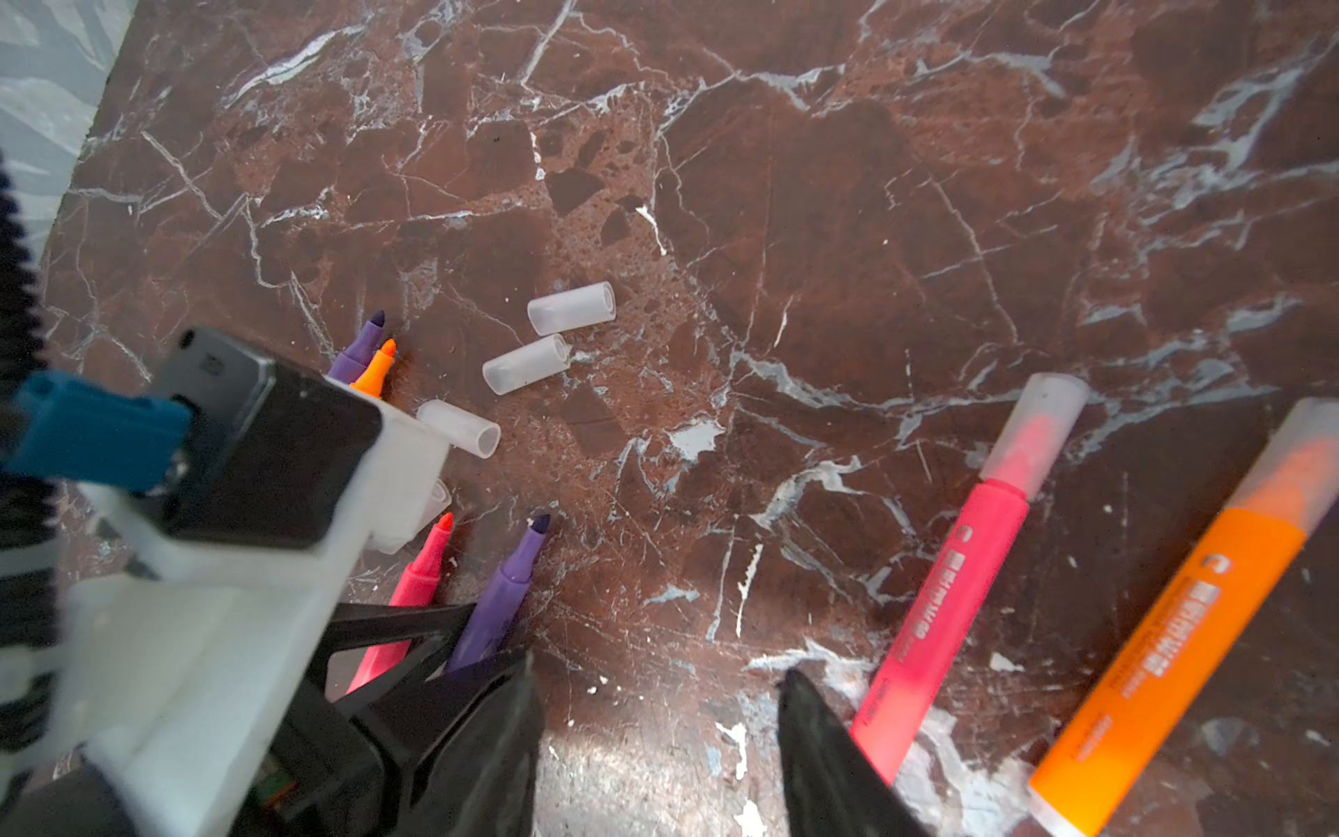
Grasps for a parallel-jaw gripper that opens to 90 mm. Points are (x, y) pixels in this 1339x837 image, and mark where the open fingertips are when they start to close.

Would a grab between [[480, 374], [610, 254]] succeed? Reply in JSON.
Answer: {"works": false, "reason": "slips"}

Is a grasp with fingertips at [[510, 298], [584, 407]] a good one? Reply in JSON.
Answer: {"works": true}

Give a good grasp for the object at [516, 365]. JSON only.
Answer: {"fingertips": [[526, 293], [591, 389]]}

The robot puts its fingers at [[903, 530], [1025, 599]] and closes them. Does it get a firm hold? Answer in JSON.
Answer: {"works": true}

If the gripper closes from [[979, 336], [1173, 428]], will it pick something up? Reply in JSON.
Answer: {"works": false, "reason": "off_balance"}

